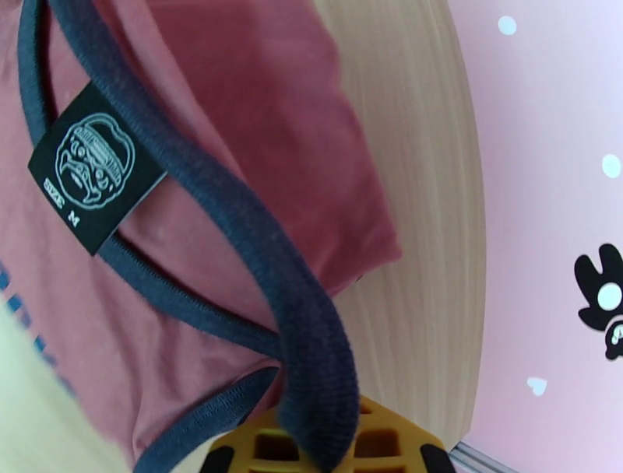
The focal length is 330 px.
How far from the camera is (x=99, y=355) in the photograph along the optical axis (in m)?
0.136

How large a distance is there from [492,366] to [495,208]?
0.239 m

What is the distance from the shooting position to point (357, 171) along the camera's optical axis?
0.713 ft

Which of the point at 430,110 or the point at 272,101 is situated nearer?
the point at 272,101

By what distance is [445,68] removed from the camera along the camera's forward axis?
27.8 centimetres

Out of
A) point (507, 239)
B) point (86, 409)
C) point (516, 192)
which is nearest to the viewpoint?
point (86, 409)

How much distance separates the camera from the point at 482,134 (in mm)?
317

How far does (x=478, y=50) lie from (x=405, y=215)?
0.209 metres

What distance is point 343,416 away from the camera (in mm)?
64

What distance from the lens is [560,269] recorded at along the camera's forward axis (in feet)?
0.943

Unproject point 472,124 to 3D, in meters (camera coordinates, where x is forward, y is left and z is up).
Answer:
(0.314, -0.165, 0.132)

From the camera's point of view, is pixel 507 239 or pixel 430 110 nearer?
pixel 430 110

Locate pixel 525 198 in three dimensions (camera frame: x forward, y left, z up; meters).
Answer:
(0.302, -0.221, 0.051)

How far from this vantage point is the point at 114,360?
13.9cm

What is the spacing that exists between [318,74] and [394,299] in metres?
0.195

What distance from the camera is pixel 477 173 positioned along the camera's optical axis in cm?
33.1

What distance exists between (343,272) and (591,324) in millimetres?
304

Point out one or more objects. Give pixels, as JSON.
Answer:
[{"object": "black label", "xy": [93, 165]}]
